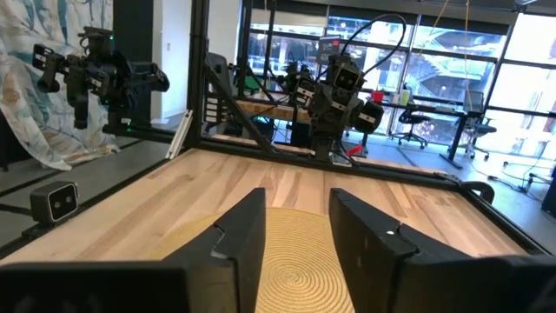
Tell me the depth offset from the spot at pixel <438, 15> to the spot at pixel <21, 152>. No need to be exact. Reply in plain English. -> Estimated -6 feet.
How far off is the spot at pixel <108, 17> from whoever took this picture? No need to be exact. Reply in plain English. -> Maybe 9 feet.
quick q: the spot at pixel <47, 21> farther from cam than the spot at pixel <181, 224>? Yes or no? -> yes
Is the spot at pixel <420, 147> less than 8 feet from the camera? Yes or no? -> no
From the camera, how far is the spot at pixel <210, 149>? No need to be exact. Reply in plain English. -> Looks like 3 feet.
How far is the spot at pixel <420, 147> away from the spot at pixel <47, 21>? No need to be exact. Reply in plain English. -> Estimated: 17 feet.
